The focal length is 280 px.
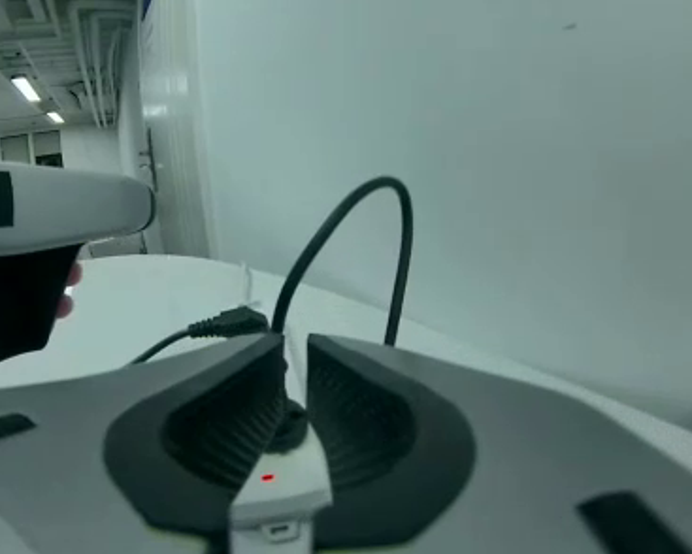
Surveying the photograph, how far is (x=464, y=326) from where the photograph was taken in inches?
10.56

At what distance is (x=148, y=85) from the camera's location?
0.828m

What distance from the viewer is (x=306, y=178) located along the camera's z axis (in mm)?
340

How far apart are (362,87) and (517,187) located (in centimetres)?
16.5

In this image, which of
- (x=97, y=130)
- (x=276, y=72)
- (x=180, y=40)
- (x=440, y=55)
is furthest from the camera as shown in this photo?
(x=97, y=130)

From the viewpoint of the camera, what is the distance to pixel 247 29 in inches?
12.02

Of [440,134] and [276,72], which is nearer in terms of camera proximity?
[440,134]

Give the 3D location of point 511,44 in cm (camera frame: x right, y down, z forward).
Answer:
(12.1, -14.5, 14.2)

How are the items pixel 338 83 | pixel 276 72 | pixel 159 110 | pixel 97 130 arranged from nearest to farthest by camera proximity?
pixel 338 83
pixel 276 72
pixel 159 110
pixel 97 130

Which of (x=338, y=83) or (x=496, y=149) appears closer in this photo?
(x=496, y=149)

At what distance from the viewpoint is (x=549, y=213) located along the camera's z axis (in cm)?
18.0

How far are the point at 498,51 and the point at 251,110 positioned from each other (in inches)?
14.00

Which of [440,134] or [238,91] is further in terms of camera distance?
[238,91]

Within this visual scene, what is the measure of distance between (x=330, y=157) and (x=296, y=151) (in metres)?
0.063

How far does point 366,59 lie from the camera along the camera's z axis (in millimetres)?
216

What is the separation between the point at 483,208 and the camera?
0.701 ft

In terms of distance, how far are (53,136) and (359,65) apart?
516.3 cm

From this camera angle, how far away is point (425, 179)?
236mm

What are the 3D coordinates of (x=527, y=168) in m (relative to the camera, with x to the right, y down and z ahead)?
(0.128, -0.067, 0.177)

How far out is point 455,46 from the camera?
166 mm

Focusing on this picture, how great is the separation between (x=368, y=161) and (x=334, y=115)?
0.066 metres

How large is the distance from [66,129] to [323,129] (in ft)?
15.898

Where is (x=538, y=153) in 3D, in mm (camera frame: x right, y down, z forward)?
(133, -74, 168)
